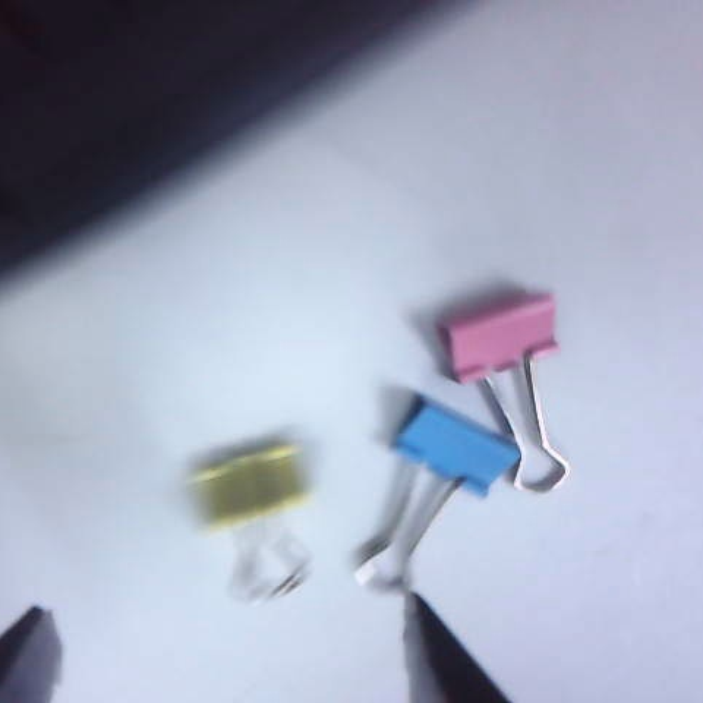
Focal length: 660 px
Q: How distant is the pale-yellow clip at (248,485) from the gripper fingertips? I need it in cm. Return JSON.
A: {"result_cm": 6.5}
